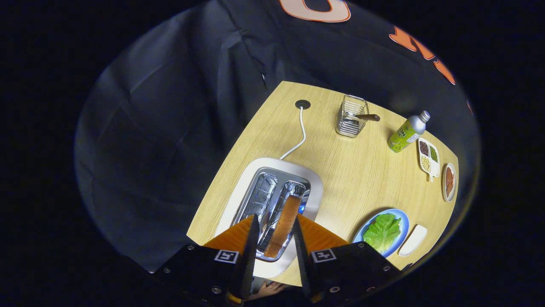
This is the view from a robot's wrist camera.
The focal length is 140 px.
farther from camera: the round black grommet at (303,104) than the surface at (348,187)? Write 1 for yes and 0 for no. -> 1
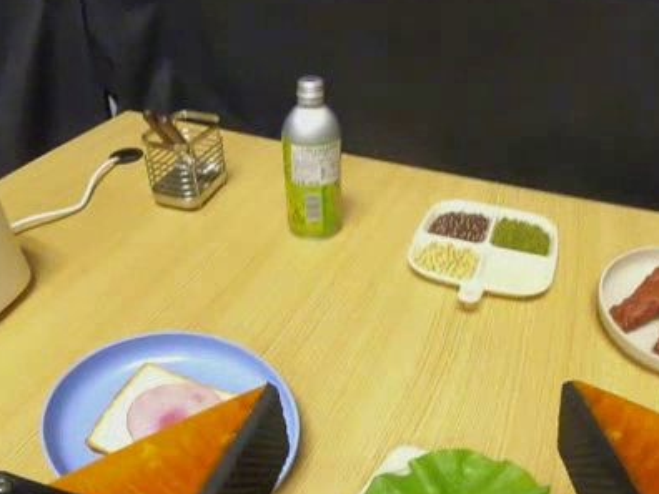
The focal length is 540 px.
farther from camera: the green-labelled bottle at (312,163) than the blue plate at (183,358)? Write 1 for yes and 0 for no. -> 1
